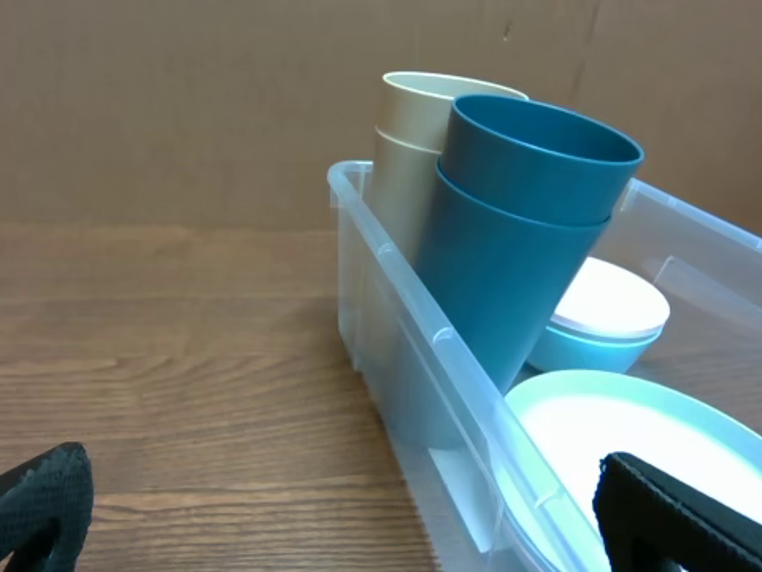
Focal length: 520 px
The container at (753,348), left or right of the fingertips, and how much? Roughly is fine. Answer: Right by 11 in.
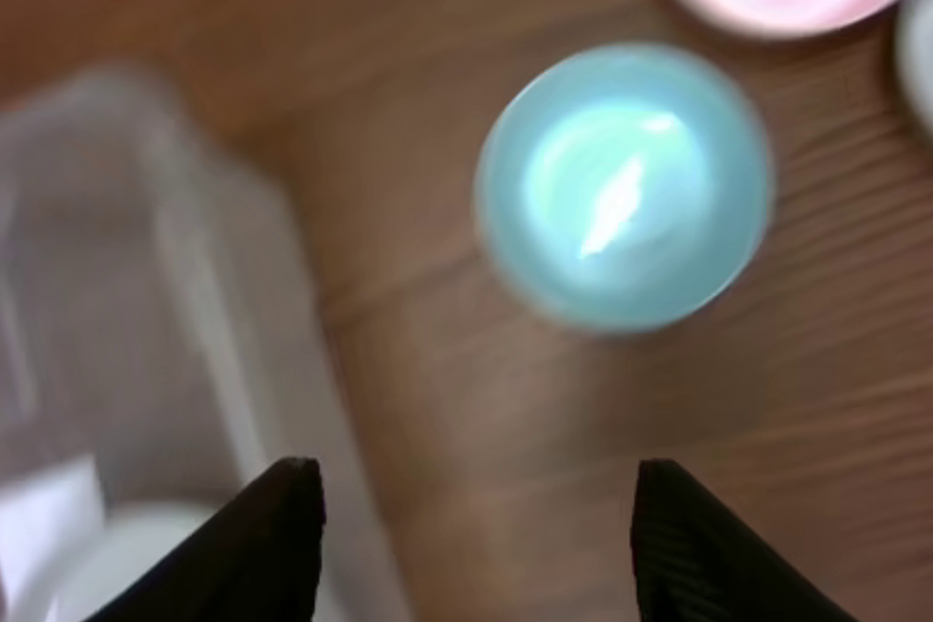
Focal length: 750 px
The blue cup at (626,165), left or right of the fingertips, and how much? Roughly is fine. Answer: Right by 3 in.
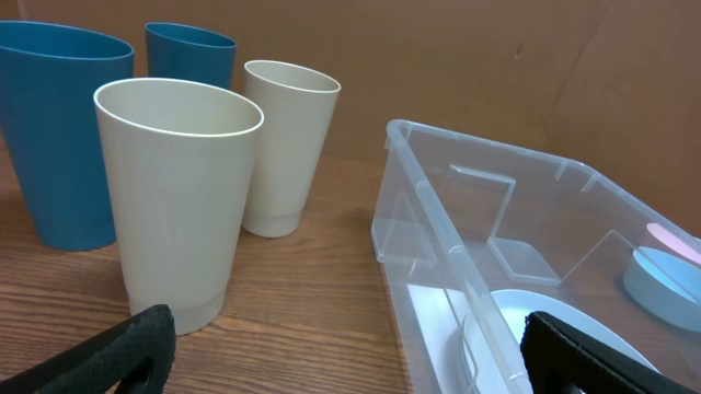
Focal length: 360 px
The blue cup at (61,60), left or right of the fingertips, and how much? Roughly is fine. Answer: Left by 7 in.
